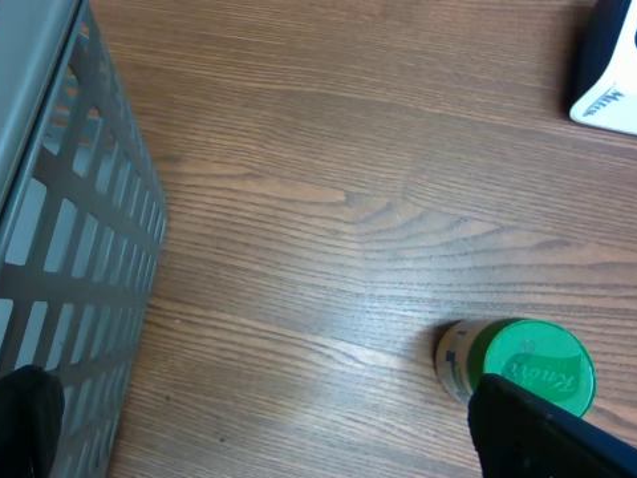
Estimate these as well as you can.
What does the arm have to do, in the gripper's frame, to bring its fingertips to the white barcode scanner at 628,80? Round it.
0.27 m right / 0.04 m up / 0.27 m forward

